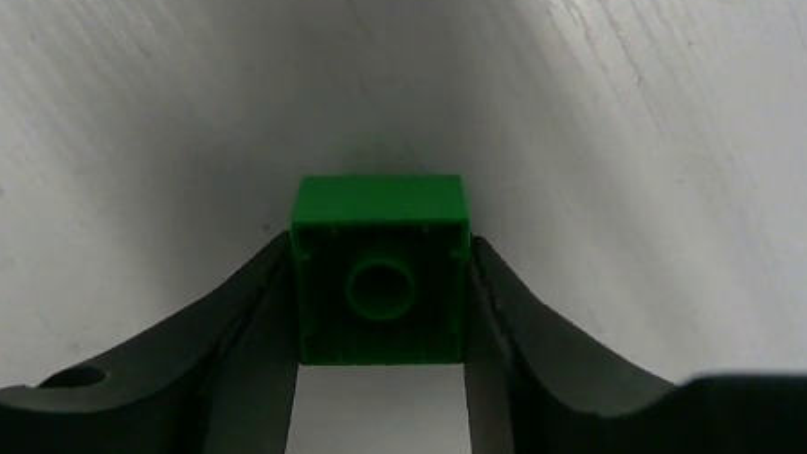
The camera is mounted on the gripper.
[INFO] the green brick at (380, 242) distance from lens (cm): 12.8
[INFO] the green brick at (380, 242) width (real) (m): 0.031
